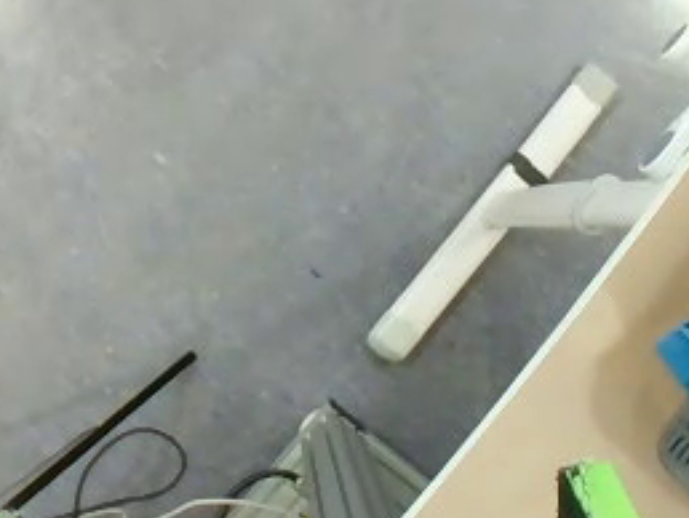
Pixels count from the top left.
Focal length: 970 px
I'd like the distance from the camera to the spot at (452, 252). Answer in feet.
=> 4.3 feet
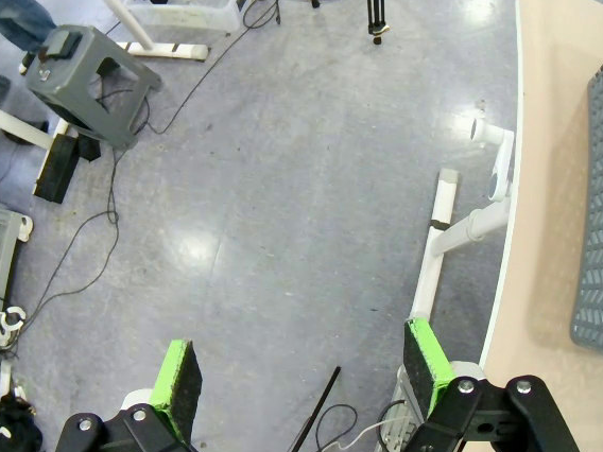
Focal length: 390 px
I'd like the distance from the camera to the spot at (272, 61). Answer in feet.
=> 4.4 feet
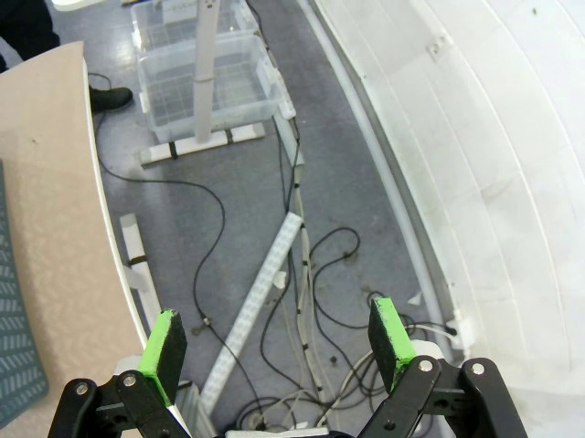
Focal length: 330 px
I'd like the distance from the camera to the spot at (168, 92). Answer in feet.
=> 4.0 feet
